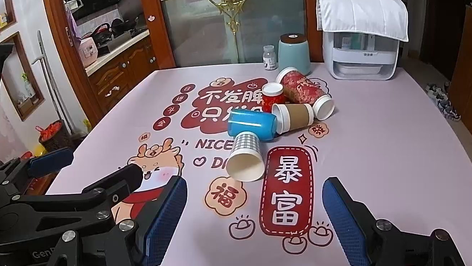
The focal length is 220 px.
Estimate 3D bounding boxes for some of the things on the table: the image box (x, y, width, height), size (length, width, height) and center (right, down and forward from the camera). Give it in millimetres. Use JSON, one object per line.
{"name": "checkered paper cup", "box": [226, 132, 39, 50], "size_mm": [75, 69, 69], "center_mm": [18, 44, 439]}

